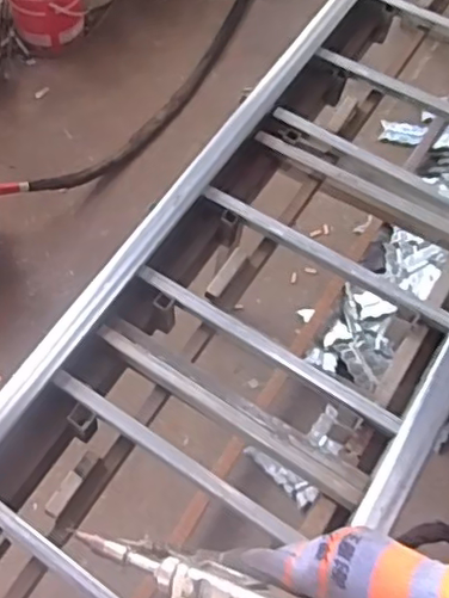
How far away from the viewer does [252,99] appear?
1064mm

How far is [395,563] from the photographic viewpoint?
1.702 ft

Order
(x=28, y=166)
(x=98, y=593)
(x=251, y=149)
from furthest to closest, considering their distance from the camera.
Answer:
(x=28, y=166), (x=251, y=149), (x=98, y=593)

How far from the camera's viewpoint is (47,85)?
2337 mm

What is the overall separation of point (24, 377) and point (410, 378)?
49.4cm

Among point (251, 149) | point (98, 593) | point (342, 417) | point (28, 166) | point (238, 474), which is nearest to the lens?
point (98, 593)

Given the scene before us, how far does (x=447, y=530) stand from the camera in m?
1.33

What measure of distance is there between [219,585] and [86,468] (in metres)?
0.34

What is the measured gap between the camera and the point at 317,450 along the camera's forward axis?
0.84 meters

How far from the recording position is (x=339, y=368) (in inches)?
71.36

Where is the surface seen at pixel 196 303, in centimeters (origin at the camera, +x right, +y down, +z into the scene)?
(-4.1, 0.5, 92.6)

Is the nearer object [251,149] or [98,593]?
[98,593]

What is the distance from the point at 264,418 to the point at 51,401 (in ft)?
0.84

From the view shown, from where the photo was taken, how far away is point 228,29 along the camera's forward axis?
249.1 cm

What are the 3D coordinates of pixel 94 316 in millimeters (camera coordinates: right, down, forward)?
(-169, 23, 878)

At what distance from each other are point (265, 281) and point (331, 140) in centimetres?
88.4

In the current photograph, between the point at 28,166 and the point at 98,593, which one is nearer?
the point at 98,593

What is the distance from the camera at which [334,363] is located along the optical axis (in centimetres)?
180.8

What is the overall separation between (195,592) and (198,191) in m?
0.60

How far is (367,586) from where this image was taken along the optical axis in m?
0.51

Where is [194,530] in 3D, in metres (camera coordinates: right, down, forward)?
(-0.074, 0.506, 1.549)

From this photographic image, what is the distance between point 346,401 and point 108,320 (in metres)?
0.31

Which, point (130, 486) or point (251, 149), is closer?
point (251, 149)
